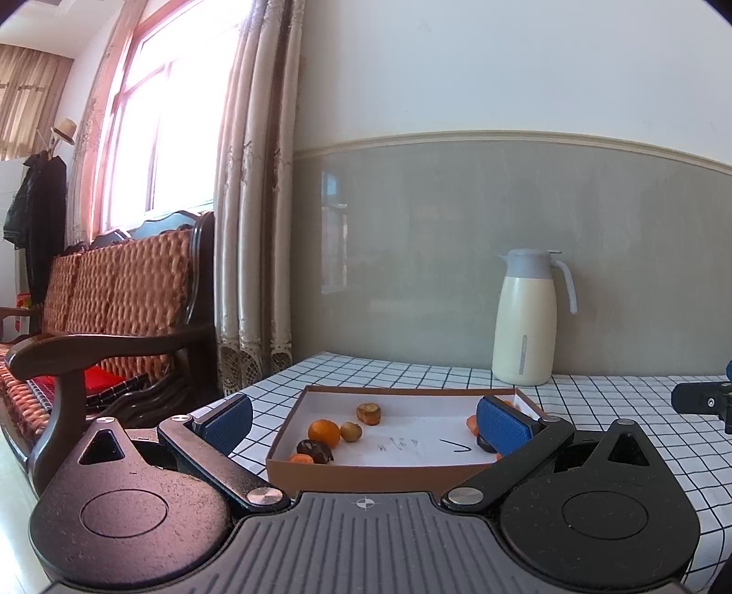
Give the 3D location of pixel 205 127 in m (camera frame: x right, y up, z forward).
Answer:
(-0.661, 0.777, 1.137)

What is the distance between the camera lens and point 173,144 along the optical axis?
4.031 feet

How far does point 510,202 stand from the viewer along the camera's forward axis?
718 mm

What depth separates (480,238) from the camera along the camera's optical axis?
0.75 metres

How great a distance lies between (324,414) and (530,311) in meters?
0.43

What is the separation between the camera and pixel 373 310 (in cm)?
86.7

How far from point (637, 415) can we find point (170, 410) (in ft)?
3.43

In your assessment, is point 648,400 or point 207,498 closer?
point 207,498

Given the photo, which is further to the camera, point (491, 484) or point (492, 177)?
point (492, 177)

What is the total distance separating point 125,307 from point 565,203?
4.457ft

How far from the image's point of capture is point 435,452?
0.40 meters

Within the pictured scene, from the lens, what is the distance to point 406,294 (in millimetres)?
832

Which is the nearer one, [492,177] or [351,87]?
[492,177]

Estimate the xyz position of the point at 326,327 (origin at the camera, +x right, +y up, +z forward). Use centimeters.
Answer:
(-10.6, -3.0, 91.8)

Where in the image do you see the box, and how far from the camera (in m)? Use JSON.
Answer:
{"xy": [366, 475], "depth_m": 0.296}

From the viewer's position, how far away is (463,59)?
0.70m

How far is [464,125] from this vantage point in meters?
0.73

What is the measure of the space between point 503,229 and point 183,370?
908mm
